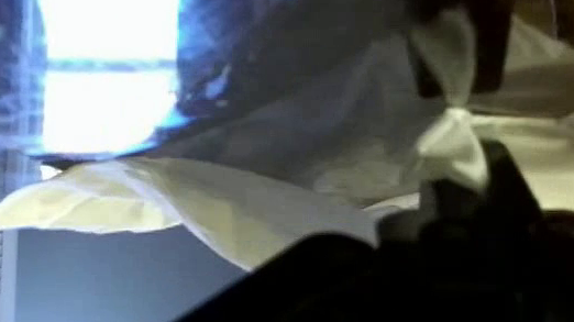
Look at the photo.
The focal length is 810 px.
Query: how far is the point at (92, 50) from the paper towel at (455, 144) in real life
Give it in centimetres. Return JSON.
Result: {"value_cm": 7.1}
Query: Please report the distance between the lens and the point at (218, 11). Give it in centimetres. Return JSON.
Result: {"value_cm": 10.6}
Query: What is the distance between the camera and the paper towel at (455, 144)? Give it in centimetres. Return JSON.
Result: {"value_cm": 15.3}
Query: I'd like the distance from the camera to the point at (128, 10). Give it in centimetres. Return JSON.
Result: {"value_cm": 10.5}
